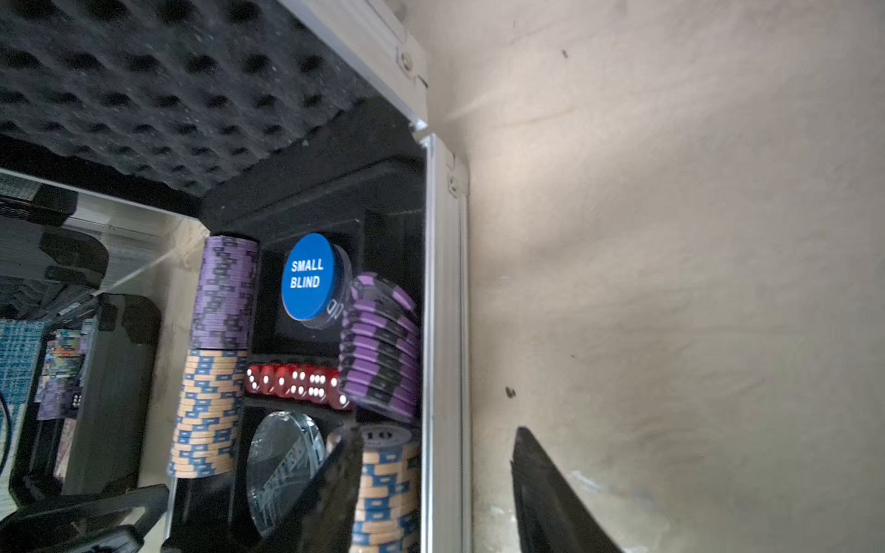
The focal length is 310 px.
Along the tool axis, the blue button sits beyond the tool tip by 9.4 centimeters.
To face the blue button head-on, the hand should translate 7.4 centimeters to the left and 1.1 centimeters up.
